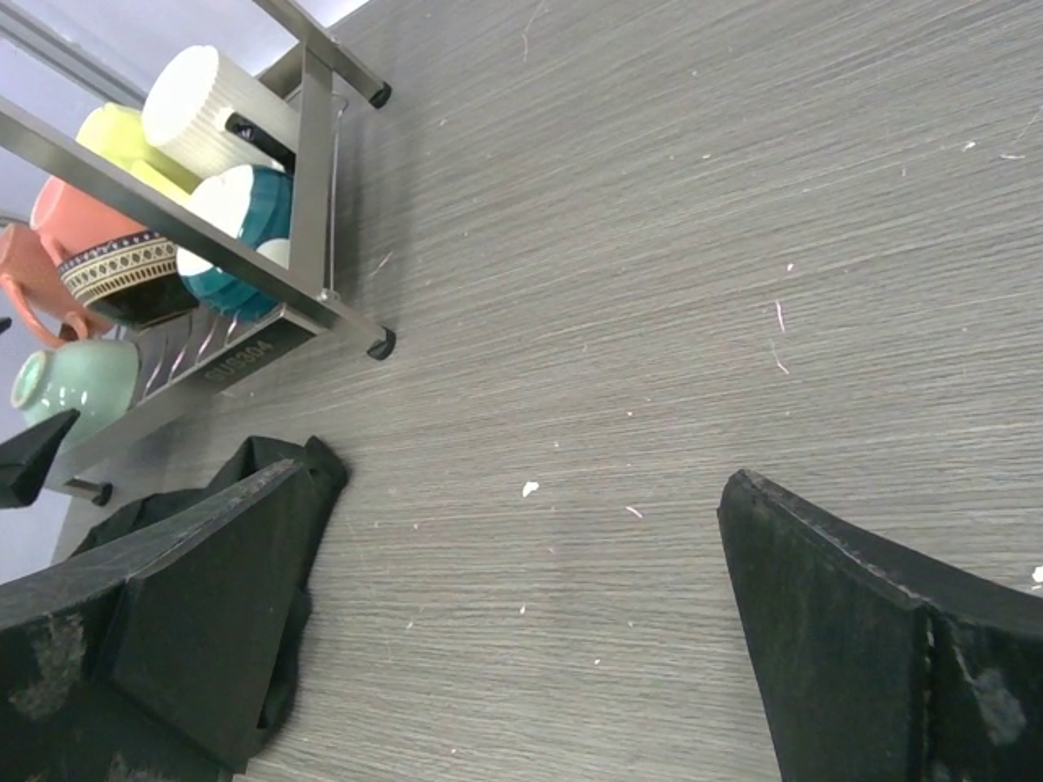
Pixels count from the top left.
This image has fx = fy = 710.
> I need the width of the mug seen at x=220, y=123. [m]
0.080
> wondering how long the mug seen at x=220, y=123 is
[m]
0.113
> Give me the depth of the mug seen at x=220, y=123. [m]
0.499
